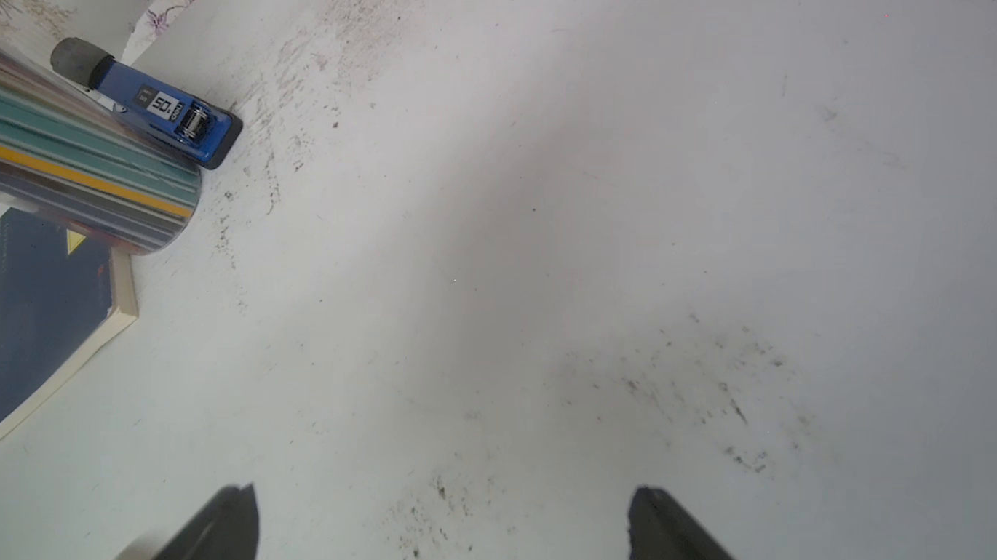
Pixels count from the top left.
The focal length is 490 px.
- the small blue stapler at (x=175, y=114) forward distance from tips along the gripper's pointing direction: 9.4in
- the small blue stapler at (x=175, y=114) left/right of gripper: left
